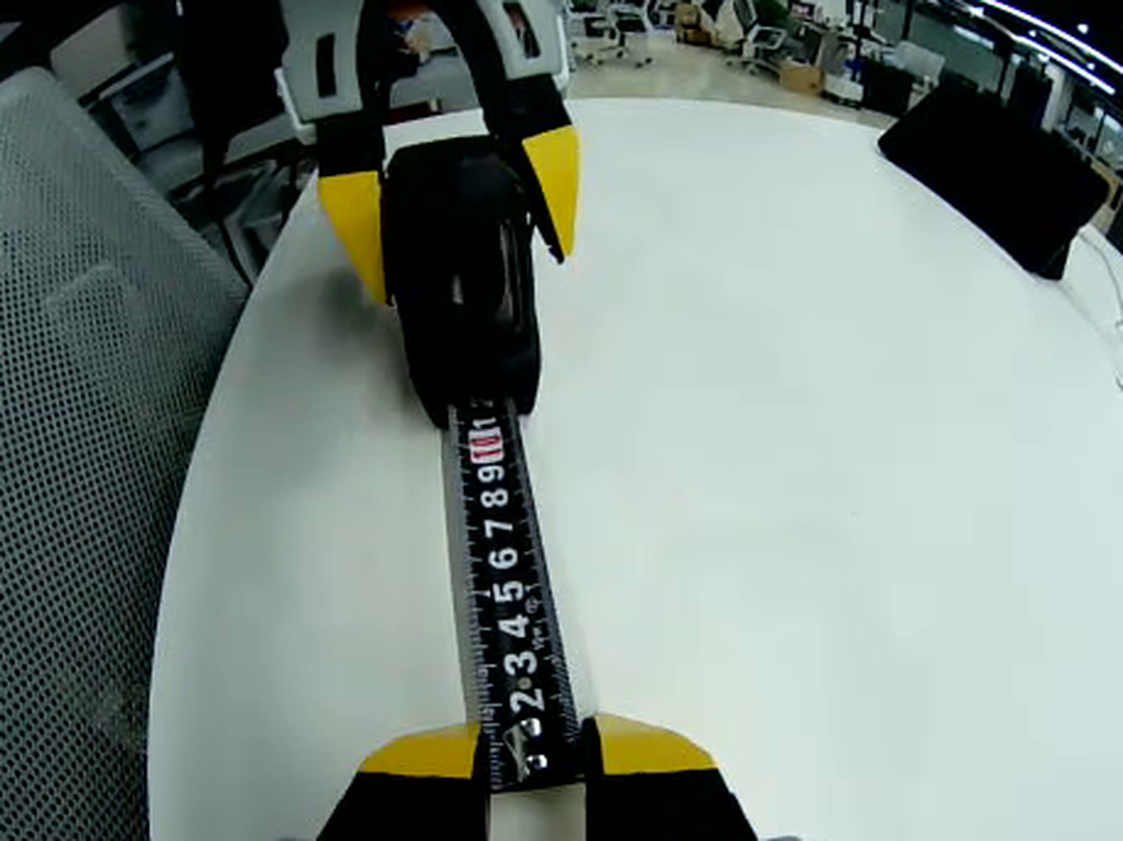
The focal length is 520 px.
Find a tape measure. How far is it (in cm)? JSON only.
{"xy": [511, 643], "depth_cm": 12.8}
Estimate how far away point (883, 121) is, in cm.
270.7
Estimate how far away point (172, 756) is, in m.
0.12
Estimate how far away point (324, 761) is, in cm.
12.4
